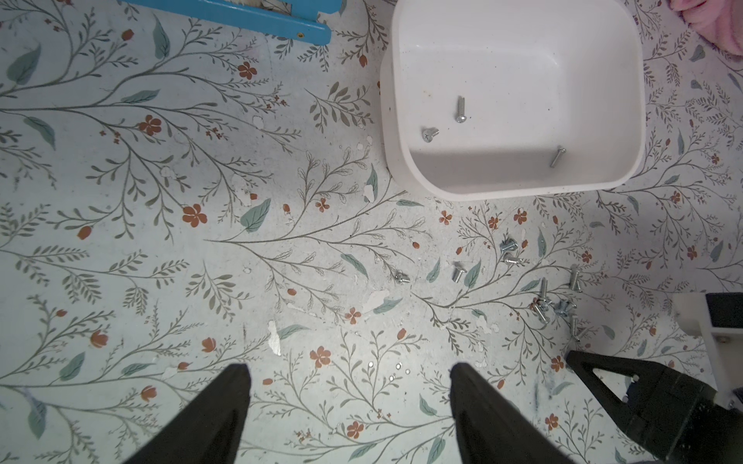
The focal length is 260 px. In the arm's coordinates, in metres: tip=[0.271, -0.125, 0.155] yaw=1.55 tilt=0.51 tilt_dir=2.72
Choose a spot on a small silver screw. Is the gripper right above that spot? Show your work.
Small silver screw: at (429, 132)
Going straight down, the gripper lands at: (320, 287)
Offset right in the image: about 0.106 m
Offset up in the image: about 0.140 m
Image right, in the arm's axes = (cos(yaw), sin(yaw)) = (cos(1.55), sin(1.55)) = (0.021, 1.000)
Image up, in the arm's axes = (-sin(yaw), cos(yaw)) = (-1.000, 0.021)
Move = offset right * image right + offset up * image up = 0.106 * (0.021, 1.000) + 0.140 * (-1.000, 0.021) = (-0.138, 0.109) m
Target = tip + move = (0.271, -0.125) + (-0.138, 0.109) = (0.133, -0.016) m
Distance to move = sqrt((-0.138)^2 + 0.109^2) = 0.176 m
Lined up (within 0.02 m)? 0.176 >= 0.02, so no
